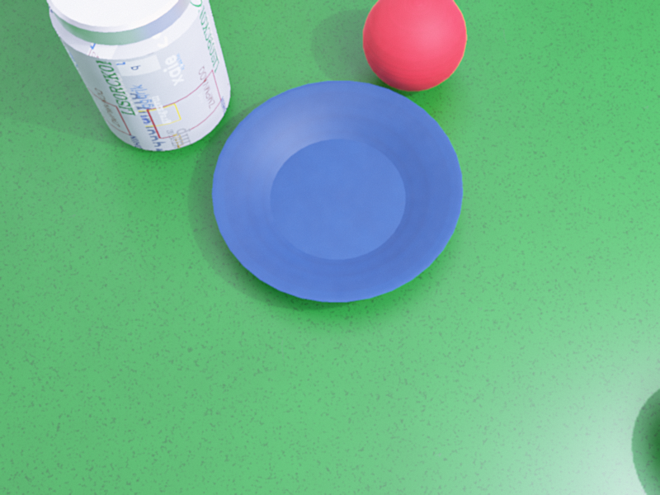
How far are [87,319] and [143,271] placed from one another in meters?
0.044

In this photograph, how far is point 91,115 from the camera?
51.6 centimetres

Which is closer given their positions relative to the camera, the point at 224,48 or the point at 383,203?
the point at 383,203

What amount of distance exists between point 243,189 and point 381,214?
0.088 meters

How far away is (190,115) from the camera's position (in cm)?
47.3

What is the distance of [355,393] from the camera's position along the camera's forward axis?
43.3 cm

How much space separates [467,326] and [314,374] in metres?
0.094

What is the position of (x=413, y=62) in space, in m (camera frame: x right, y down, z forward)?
(0.051, -0.114, 0.466)

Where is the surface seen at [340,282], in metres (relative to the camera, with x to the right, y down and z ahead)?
(0.006, 0.021, 0.445)

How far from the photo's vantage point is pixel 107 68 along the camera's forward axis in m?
0.418

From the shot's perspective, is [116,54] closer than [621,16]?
Yes

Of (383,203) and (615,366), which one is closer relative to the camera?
(615,366)

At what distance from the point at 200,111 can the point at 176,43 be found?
6.7cm

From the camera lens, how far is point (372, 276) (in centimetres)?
44.6

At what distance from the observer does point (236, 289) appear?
461 millimetres

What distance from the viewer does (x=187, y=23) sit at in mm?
415

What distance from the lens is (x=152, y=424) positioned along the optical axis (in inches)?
16.93

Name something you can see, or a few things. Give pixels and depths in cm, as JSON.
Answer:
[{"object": "plate", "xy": [337, 190], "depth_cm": 48.2}]
